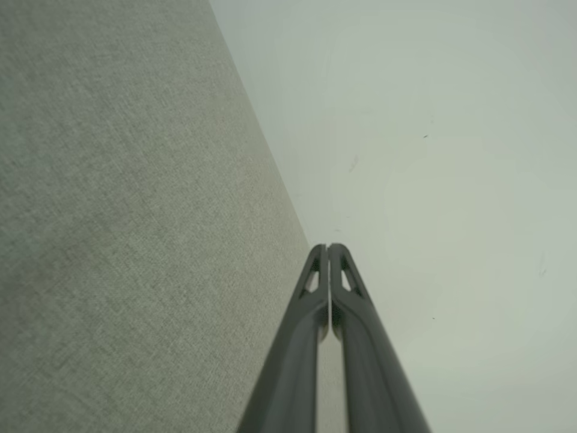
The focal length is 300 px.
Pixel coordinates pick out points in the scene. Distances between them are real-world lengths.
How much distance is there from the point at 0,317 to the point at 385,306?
2.843 ft

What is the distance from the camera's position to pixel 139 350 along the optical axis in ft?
0.487

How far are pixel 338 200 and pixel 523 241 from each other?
437 millimetres

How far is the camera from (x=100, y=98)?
15.7cm

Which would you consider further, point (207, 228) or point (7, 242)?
point (207, 228)

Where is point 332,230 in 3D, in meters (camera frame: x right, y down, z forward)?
(0.112, 0.037, 0.745)

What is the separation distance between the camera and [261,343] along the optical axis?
236 millimetres

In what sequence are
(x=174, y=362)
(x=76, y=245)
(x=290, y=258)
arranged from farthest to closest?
(x=290, y=258) > (x=174, y=362) > (x=76, y=245)

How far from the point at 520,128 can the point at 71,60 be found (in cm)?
67.6

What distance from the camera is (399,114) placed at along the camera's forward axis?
1.832 feet

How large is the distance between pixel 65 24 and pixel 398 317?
36.95 inches

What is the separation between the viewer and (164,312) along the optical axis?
16.5 centimetres

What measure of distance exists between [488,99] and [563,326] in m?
0.597

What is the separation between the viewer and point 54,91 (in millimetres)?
137

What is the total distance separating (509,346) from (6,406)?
3.255 feet

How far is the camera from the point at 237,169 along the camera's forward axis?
0.884ft

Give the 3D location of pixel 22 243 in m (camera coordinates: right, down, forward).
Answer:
(-0.099, 0.010, 0.117)

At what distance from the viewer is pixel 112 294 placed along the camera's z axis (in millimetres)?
143

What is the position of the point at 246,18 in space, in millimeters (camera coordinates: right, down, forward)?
(-76, -360, 530)

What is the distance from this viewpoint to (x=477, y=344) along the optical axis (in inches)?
31.35

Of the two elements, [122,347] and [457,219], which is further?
[457,219]

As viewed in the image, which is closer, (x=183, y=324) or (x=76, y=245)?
(x=76, y=245)

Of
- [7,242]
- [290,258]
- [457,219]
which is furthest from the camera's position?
[457,219]
